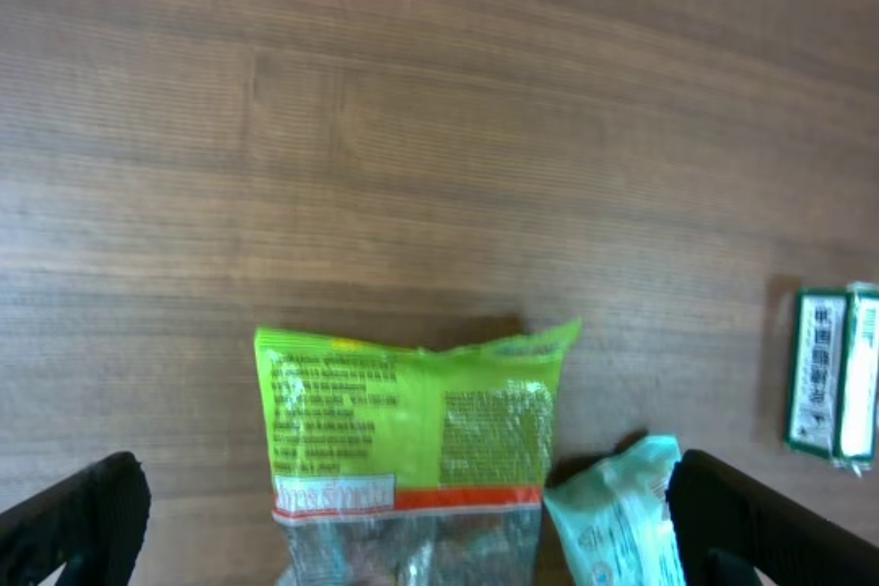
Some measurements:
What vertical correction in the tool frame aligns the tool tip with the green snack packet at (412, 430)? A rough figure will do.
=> Down by 0.07 m.
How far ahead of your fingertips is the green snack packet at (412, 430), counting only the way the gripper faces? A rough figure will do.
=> 0.09 m.
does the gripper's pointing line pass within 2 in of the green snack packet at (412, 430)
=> No.
